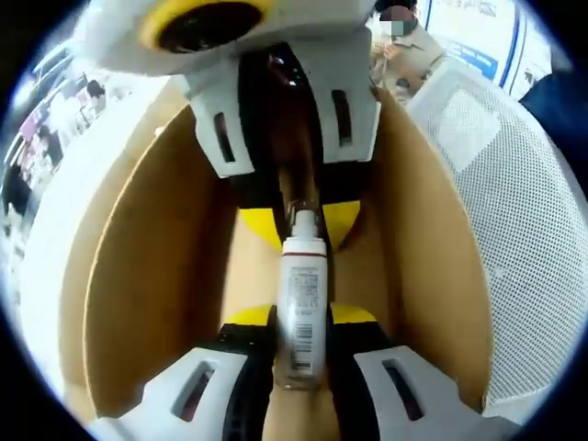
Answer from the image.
<question>Which is further off, the surface at (186, 141) or the surface at (150, 118)? Answer in a sentence.</question>
<answer>When the surface at (186, 141) and the surface at (150, 118) are compared by camera distance, the farther is the surface at (150, 118).</answer>
<question>how far is it the surface at (391, 270) to the surface at (195, 123)
I need it in centimetres. Answer in a sentence.</question>
<answer>The distance of the surface at (391, 270) from the surface at (195, 123) is about 18.7 cm.</answer>
<question>The surface at (262, 308) is how far from the camera? I need it in centimetres. Answer in a sentence.</question>
<answer>The distance between the lens and the surface at (262, 308) is 9.9 cm.</answer>
<question>So how far away from us is the surface at (202, 276) in this picture? I need it in centimetres. Answer in a sentence.</question>
<answer>The picture puts the surface at (202, 276) at a depth of 12.9 cm.</answer>
<question>What's the depth of the surface at (429, 97) in this frame? I need it in centimetres. Answer in a sentence.</question>
<answer>The depth of the surface at (429, 97) is 19.0 cm.</answer>
<question>What distance is the surface at (195, 123) from the camera at? I need it in centimetres. Answer in a sentence.</question>
<answer>The distance between the lens and the surface at (195, 123) is 12.1 cm.</answer>
<question>Compute the depth of the surface at (391, 270) in camera coordinates. I need it in centimetres. Answer in a sentence.</question>
<answer>The surface at (391, 270) lies at roughly 12.9 cm from the camera.</answer>
<question>What is the Euclidean distance between the surface at (262, 308) and the surface at (429, 97)? I need it in centimetres. Answer in a sentence.</question>
<answer>Measured point to point, the surface at (262, 308) and the surface at (429, 97) are 31.4 cm apart.</answer>
